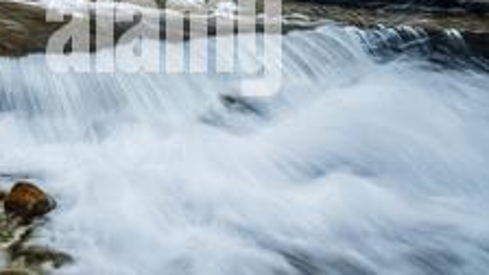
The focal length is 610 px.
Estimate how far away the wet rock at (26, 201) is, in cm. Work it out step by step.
Opposite edges: (9, 188), (47, 214)
Actual span ≈ 28.6 cm
Span in the image = √((47 − 9)² + (214 − 188)²) = 46 px
Depth = focal length × actual span / span in the image = 610 × 28.6 / 46 = 379.3 cm
